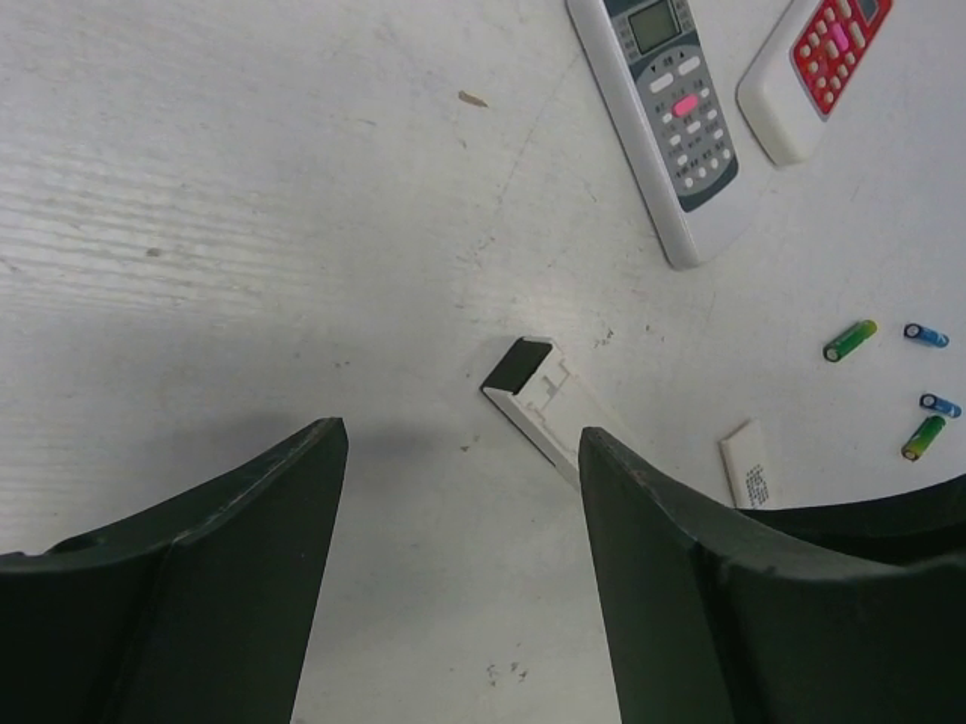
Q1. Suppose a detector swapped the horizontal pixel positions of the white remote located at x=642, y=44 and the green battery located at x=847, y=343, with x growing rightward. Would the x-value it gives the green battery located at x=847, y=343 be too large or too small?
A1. too small

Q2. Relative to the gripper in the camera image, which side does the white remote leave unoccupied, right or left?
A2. left

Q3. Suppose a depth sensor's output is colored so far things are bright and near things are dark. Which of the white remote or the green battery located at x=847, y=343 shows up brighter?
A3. the green battery

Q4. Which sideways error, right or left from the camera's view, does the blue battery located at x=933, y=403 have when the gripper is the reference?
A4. right

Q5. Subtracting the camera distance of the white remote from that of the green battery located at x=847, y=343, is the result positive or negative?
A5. positive

